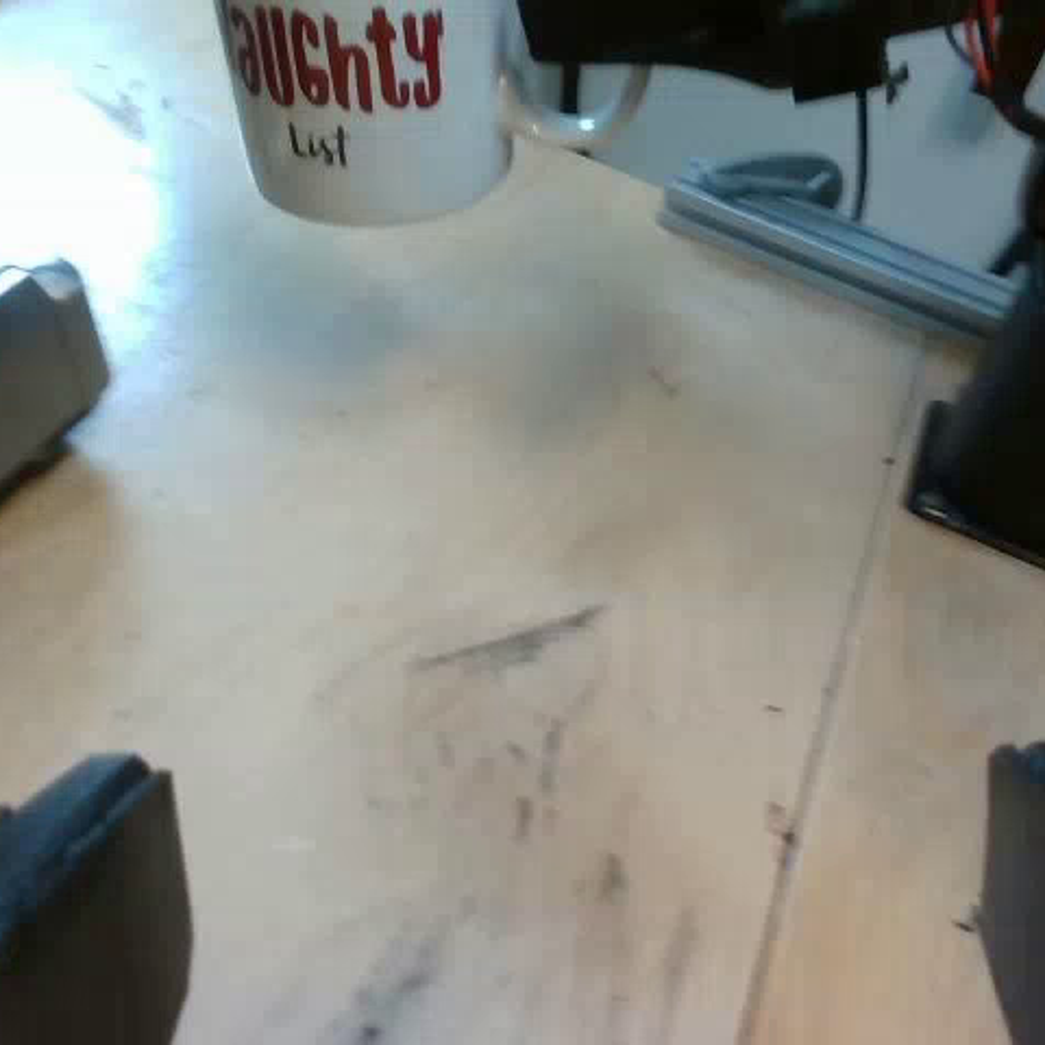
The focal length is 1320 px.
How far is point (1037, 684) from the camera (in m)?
0.436
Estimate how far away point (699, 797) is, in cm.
36.6
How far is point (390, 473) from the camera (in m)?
0.432
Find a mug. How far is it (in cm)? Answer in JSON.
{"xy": [384, 109], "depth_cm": 34.9}
